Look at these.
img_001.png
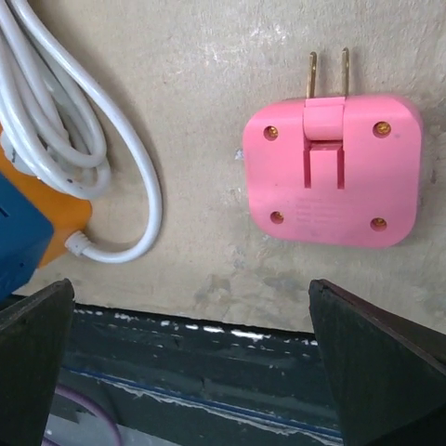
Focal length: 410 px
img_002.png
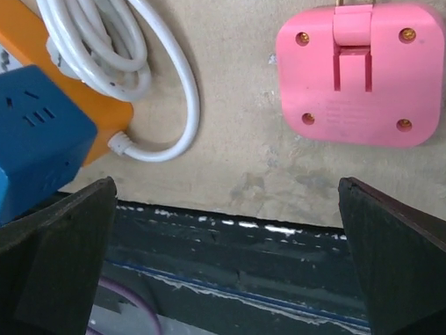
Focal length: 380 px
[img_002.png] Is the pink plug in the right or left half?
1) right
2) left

1

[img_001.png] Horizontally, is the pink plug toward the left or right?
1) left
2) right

2

